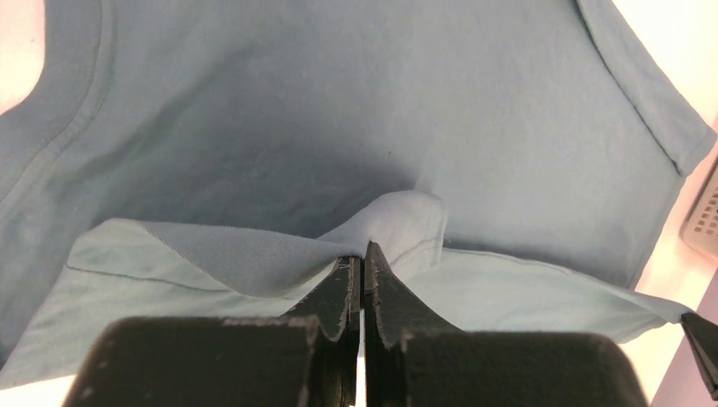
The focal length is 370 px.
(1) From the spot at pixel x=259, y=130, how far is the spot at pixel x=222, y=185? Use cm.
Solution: 4.1 centimetres
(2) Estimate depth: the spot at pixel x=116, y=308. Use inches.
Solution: 8.6 inches
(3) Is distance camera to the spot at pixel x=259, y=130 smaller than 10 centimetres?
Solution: no
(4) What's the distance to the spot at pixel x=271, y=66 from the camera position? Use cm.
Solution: 22.2 centimetres
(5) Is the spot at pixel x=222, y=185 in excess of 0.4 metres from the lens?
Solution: no
